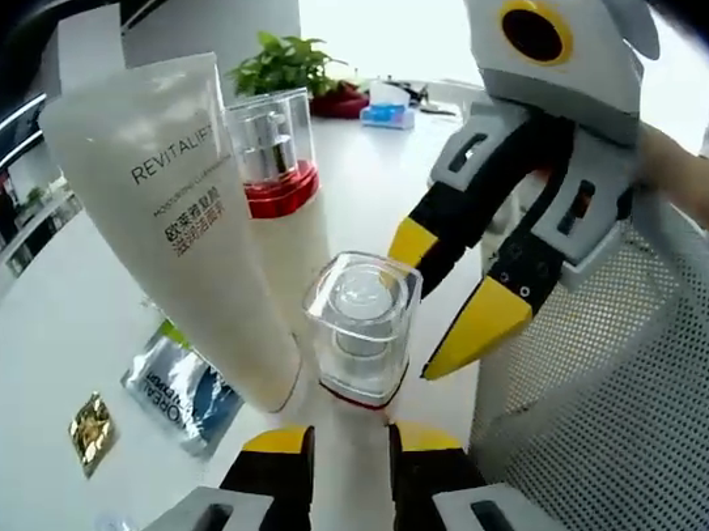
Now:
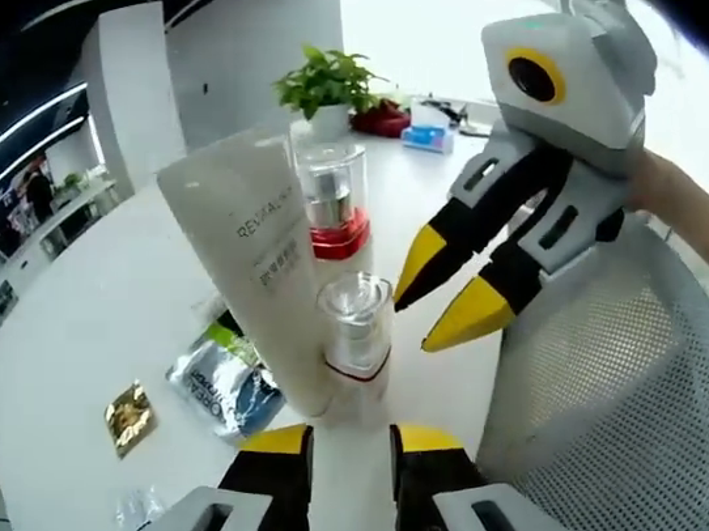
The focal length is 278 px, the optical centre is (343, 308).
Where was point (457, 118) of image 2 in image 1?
[417, 97]
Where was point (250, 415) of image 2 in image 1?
[209, 417]
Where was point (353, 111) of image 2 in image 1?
[310, 96]
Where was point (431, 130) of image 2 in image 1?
[390, 107]
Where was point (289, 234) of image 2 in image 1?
[208, 181]
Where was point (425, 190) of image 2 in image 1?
[388, 166]
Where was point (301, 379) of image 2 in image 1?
[248, 369]
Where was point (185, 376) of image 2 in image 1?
[141, 379]
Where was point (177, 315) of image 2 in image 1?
[132, 316]
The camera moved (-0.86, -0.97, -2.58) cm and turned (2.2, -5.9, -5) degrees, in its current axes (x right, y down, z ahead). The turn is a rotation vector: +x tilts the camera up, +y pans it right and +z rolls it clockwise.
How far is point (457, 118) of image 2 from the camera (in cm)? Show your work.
Same point in image 1: (417, 97)
Lens distortion: too large to triangulate
Estimated depth ≈ 100.7 cm
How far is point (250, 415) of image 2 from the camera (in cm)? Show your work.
Same point in image 1: (209, 417)
Lens distortion: too large to triangulate
Estimated depth ≈ 19.8 cm
